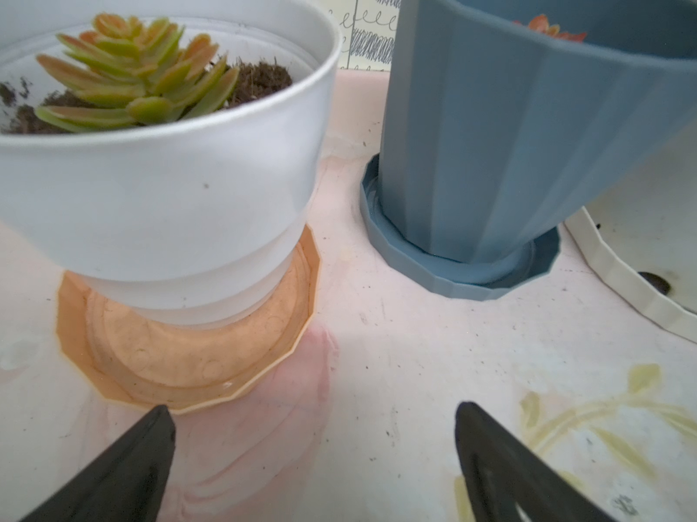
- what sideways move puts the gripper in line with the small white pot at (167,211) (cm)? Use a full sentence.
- Seen from the wrist camera, the small white pot at (167,211) is offset from the fingertips by 3.6 cm to the left.
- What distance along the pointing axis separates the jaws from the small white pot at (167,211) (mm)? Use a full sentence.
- The forward offset of the small white pot at (167,211) from the gripper's fingertips along the tool axis is 6 mm.
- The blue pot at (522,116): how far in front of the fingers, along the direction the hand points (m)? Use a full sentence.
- The gripper's remaining advance to be level with the blue pot at (522,116) is 0.054 m.
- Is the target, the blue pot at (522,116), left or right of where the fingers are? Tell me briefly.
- The blue pot at (522,116) lies to the gripper's right.
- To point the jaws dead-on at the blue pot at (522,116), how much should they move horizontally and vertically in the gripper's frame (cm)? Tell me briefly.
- Go 7.6 cm to the right and 8.2 cm up.
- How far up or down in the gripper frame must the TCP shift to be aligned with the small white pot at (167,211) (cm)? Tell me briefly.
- It's 6.5 cm up in the gripper's frame.
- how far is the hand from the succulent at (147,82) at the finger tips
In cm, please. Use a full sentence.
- Measured from the fingertips, the succulent at (147,82) is 11.8 cm away.
